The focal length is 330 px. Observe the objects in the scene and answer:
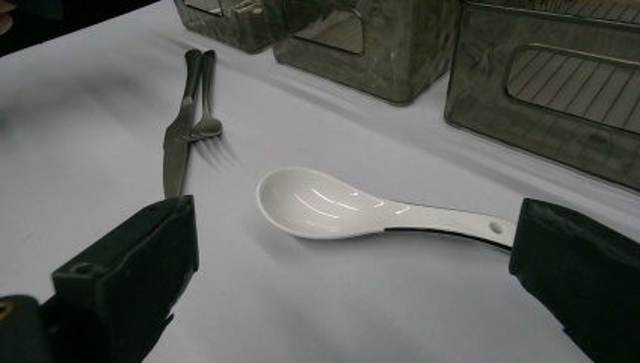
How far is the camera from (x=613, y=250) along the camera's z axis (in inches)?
2.51

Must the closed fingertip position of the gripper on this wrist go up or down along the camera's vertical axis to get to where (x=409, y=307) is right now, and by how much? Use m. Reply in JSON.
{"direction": "down", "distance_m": 0.045}

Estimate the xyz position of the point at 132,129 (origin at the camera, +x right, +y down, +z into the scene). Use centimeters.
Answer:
(-15.3, -4.4, 26.7)

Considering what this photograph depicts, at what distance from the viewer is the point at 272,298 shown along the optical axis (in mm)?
151

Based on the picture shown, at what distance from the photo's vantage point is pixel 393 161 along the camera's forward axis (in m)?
0.20

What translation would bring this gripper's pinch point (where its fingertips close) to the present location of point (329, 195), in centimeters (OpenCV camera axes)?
(-0.3, -0.1, 6.3)

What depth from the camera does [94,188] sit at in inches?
8.81

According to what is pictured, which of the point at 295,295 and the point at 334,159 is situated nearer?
the point at 295,295

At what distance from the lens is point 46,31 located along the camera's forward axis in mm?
462

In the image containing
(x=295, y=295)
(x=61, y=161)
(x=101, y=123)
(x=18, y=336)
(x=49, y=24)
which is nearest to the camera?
(x=18, y=336)

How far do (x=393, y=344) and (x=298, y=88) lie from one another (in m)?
0.21

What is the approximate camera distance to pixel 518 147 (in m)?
0.19

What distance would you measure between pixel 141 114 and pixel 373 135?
7.94 inches

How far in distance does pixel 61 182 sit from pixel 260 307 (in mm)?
189

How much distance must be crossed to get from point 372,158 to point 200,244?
112mm

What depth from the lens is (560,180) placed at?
0.17 m

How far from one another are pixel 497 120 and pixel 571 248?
5.48 inches

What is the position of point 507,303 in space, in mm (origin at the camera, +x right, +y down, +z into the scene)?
(78, 50, 134)

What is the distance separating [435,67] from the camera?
0.24 m

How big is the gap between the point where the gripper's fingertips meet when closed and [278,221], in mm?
59

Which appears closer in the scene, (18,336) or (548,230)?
(18,336)

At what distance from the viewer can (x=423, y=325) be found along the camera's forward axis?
5.25 inches

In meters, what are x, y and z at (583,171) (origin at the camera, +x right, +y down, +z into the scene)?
(0.141, -0.006, 0.173)

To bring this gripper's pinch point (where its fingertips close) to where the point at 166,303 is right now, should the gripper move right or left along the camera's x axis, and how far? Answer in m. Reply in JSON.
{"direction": "left", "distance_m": 0.043}

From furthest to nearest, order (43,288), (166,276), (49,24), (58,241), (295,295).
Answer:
1. (49,24)
2. (58,241)
3. (43,288)
4. (295,295)
5. (166,276)

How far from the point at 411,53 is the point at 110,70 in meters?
0.32

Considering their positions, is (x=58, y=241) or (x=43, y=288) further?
(x=58, y=241)
